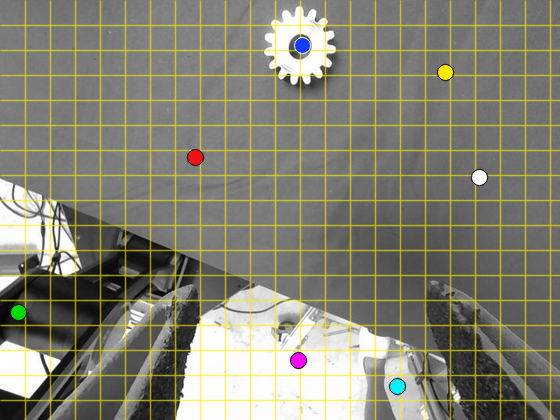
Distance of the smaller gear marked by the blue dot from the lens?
26.1 cm
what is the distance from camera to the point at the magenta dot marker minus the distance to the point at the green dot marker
97.9 cm
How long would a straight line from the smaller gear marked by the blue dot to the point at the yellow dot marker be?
11.6 cm
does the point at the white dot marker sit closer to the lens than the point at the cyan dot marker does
yep
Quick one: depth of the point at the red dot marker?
29.8 cm
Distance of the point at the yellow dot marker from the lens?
26.5 cm
